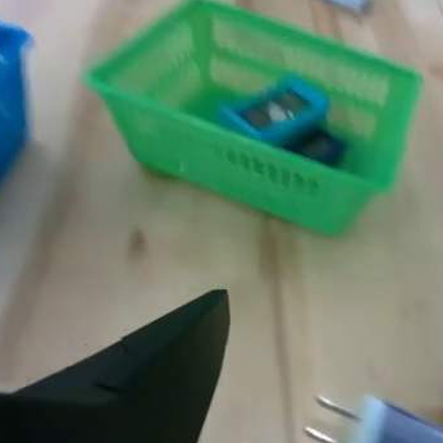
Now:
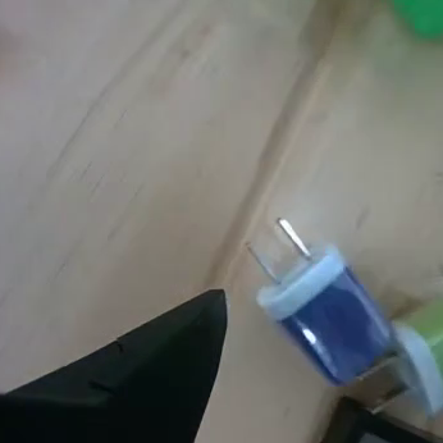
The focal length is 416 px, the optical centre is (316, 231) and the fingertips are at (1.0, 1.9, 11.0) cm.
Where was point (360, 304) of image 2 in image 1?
[416, 426]
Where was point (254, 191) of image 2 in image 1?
[286, 390]
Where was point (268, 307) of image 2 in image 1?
out of view
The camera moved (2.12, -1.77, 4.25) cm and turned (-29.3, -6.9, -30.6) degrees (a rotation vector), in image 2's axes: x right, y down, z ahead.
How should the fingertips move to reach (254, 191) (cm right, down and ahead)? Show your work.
Match in image 1: (286, 390)
Lens distortion: small
Corrected for the turn = (286, 390) rotated by (29.3, 6.9, 30.6) degrees = (317, 157)
Disparity in x = 317 − 254 = 63 px
Pixels from centre = 317 − 316 = 1 px
Depth = (focal length × move right − pixels from centre × move ahead) ÷ disparity = (416 × 2.12 − 1 × 4.25) ÷ 63 = (881.92 − 4.25) ÷ 63 = 877.67 ÷ 63 = 13.9 cm
Right of the camera = (x − centre x) × depth ÷ focal length = (254 − 316) × 13.9 ÷ 416 = -2.1 cm
Down from the camera = (y − centre y) × depth ÷ focal length = (191 − 231) × 13.9 ÷ 416 = -1.3 cm
From the fingertips = (right, down, depth) − fingertips = (-2.1, -1.3, 13.9) − (1.0, 1.9, 11.0) = (-3.1, -3.2, 2.9) cm
Would closing now pinch that exact spot? no
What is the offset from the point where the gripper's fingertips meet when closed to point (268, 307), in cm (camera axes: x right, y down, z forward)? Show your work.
Match in image 1: out of view, so can't triangulate
Depth ≈ 11.8 cm
Right of the camera = (x − centre x) × depth ÷ focal length = (268 − 316) × 11.8 ÷ 416 = -1.4 cm
Down from the camera = (y − centre y) × depth ÷ focal length = (307 − 231) × 11.8 ÷ 416 = 2.2 cm
From the fingertips = (right, down, depth) − fingertips = (-1.4, 2.2, 11.8) − (1.0, 1.9, 11.0) = (-2.4, 0.3, 0.8) cm
Would closing now pinch that exact spot? maybe
